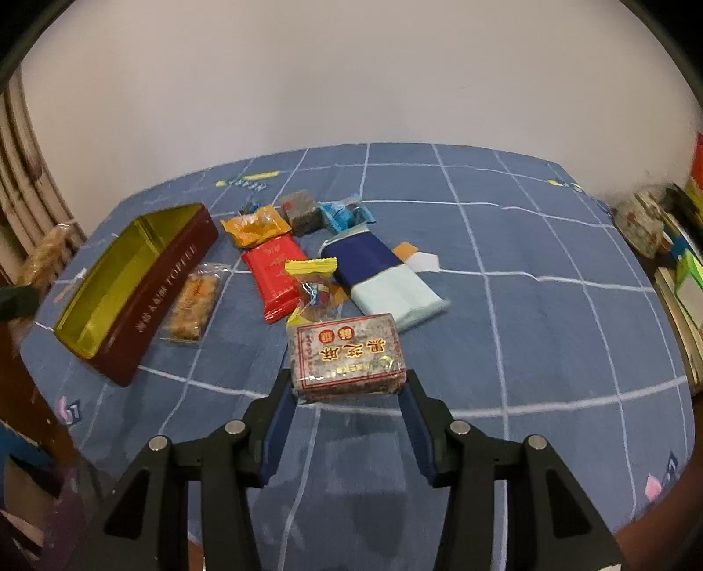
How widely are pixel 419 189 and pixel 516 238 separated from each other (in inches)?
5.78

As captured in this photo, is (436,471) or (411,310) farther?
(411,310)

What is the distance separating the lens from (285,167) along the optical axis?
44.6 centimetres

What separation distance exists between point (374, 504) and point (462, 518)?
0.109 meters

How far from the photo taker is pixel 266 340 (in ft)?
0.687

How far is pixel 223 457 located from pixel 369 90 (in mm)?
552

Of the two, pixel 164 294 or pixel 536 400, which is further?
pixel 164 294

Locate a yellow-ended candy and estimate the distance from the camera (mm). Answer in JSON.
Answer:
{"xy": [314, 290], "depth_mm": 200}

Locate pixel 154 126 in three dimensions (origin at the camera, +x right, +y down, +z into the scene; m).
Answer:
(-0.487, -0.450, 0.438)

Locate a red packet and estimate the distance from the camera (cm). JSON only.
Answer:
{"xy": [277, 277], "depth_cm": 23.5}

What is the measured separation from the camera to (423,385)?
0.560ft

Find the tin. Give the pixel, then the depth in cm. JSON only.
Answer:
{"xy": [163, 299], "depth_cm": 24.0}

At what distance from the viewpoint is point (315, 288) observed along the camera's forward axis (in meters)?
0.201

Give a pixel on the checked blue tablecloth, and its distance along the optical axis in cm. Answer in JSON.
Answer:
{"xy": [549, 330], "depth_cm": 17.8}

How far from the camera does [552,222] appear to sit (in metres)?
0.266

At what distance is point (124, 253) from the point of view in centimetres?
31.4

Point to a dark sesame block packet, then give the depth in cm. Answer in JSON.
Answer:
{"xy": [347, 352], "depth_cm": 11.0}

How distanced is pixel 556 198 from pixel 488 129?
203mm

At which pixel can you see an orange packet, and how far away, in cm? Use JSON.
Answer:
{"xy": [255, 229], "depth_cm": 28.6}

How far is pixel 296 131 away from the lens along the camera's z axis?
46.7 cm

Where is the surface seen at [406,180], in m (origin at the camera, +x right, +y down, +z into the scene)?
(0.086, -0.178, 0.354)

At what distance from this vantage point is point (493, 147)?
0.419 metres

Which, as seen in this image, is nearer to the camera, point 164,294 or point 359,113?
point 164,294
